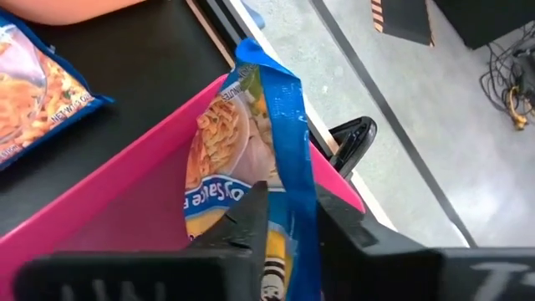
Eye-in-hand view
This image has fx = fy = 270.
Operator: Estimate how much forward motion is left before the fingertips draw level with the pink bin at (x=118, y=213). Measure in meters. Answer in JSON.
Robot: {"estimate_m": 0.051}
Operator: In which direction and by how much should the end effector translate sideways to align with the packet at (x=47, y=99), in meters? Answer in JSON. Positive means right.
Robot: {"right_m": -0.133}
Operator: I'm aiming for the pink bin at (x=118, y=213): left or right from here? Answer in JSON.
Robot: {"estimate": "left"}
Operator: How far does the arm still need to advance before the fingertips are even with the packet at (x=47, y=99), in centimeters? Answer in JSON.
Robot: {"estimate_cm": 5.5}
